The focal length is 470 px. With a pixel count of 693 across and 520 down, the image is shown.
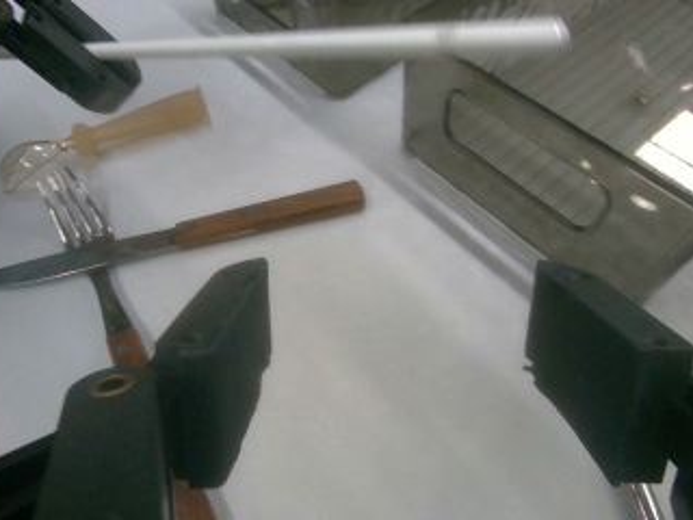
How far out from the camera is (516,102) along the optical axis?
181 millimetres

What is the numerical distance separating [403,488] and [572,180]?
17.8 cm

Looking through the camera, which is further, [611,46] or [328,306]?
[611,46]

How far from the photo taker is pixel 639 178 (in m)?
0.158

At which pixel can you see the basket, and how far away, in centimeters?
[659, 141], 26.1 centimeters

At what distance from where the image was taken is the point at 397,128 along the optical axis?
281 millimetres

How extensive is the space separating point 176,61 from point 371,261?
0.695 ft

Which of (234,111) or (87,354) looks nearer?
(87,354)

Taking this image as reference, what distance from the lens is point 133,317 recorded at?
0.226m

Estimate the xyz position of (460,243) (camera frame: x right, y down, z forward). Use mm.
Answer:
(57, -8, 236)

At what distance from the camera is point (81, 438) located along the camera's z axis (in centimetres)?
5.6

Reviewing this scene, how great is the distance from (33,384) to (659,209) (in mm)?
263

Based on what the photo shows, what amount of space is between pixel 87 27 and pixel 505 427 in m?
0.232

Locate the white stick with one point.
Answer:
(332, 40)

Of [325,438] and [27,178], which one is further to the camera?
[27,178]

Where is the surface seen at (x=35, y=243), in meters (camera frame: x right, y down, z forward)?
(-0.166, -0.009, 0.253)

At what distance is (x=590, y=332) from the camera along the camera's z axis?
7.9 cm

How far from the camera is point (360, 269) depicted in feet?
0.762

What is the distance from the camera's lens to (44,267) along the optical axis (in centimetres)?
24.0
